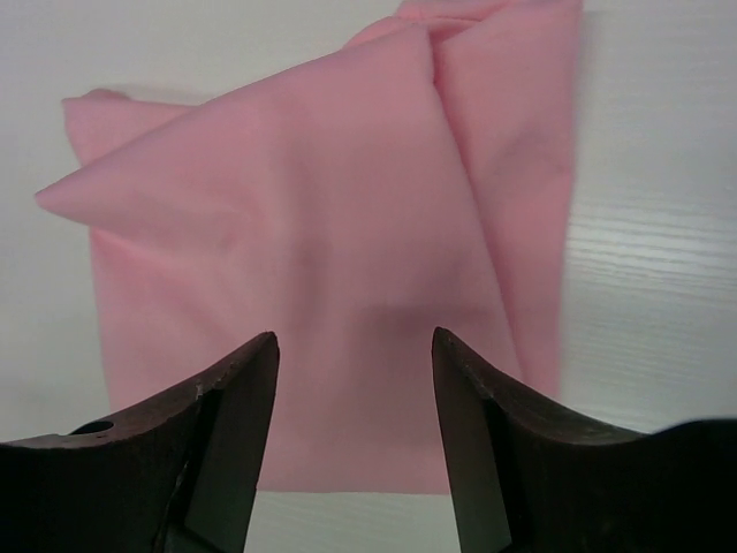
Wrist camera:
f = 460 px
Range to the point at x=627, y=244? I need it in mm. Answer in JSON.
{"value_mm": 187}
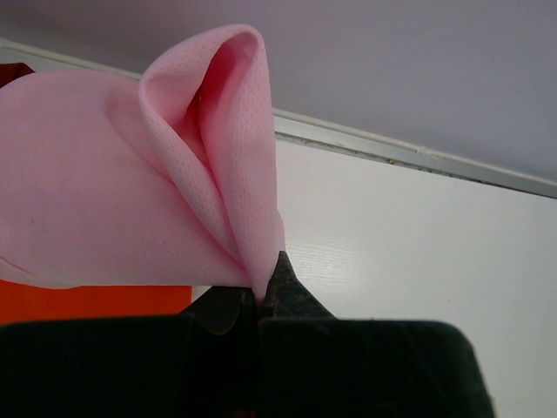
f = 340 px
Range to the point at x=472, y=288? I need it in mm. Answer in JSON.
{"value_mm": 526}
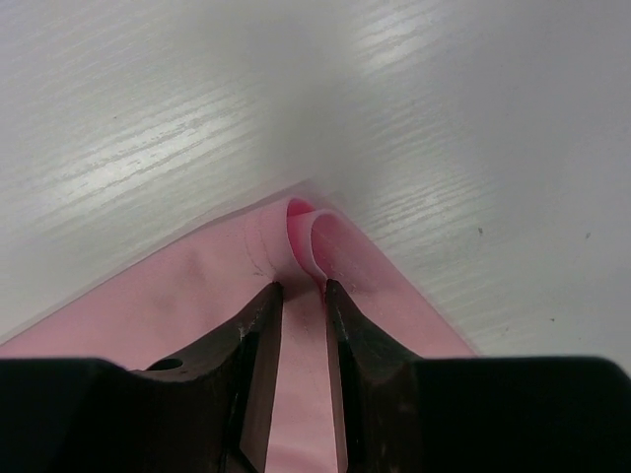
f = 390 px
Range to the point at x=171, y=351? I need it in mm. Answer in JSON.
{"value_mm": 164}
